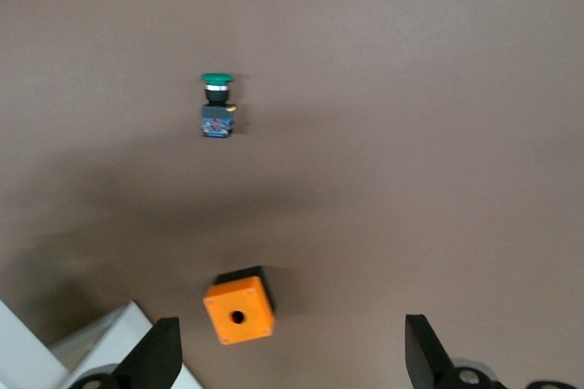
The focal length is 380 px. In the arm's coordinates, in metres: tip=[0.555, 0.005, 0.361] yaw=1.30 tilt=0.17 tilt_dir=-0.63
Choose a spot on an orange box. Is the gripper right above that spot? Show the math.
Orange box: pixel (240, 309)
Spot straight below the gripper: (323, 154)
Offset right in the image ≈ -0.113 m
Offset up in the image ≈ -0.204 m
Image right, in the arm's axes = (cos(yaw), sin(yaw)) = (cos(1.30), sin(1.30)) = (0.267, 0.964)
Image up, in the arm's axes = (-sin(yaw), cos(yaw)) = (-0.964, 0.267)
Move = offset right * image right + offset up * image up = -0.113 * (0.267, 0.964) + (-0.204) * (-0.964, 0.267) = (0.166, -0.163) m
Target = tip + move = (0.555, 0.005) + (0.166, -0.163) = (0.721, -0.158) m
Distance to move = sqrt(0.166^2 + (-0.163)^2) = 0.233 m
Lined up (within 0.02 m)? 0.233 >= 0.02, so no
